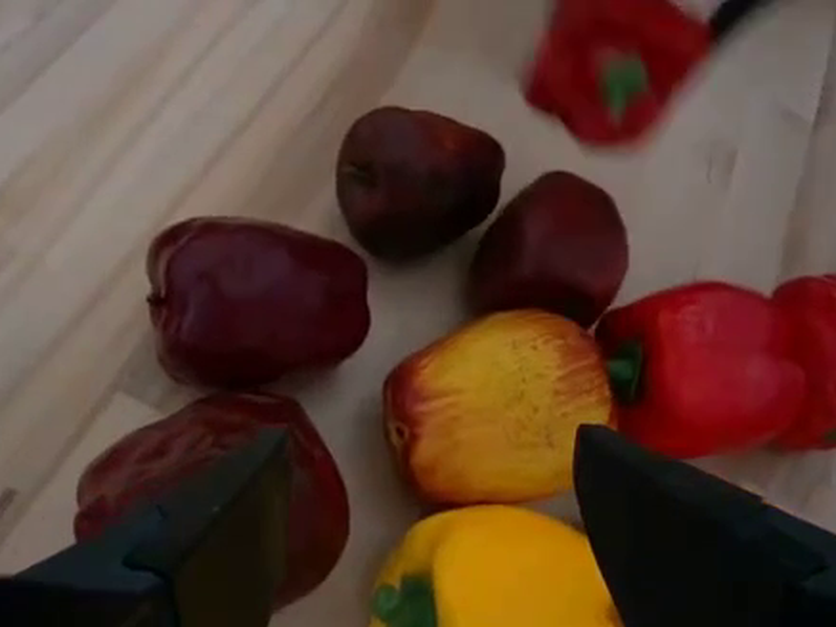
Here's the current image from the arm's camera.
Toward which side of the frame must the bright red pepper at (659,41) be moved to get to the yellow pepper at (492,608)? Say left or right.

Left

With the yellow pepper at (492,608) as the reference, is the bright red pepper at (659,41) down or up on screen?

Up

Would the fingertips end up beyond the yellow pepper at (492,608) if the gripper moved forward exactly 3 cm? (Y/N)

N

